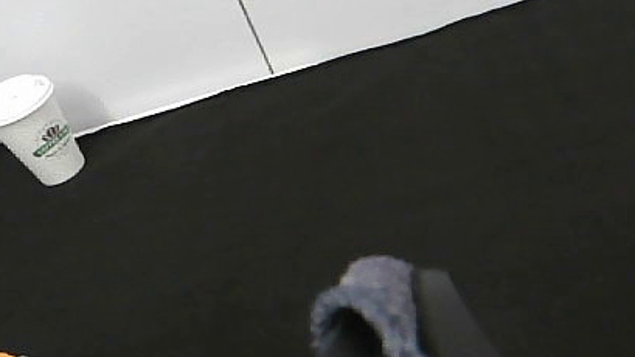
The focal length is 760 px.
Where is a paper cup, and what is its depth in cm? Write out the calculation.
Pixel: (22, 112)
Endpoints: (13, 153), (57, 105)
Size in pixels = √((57 - 13)² + (153 - 105)²) = 65 px
Physical size ≈ 7.6 cm
Depth = focal length · physical size / size in pixels = 760 · 7.6 / 65 = 88.9 cm
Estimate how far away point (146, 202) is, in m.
0.89
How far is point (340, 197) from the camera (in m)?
0.80
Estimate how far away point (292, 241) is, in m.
0.77
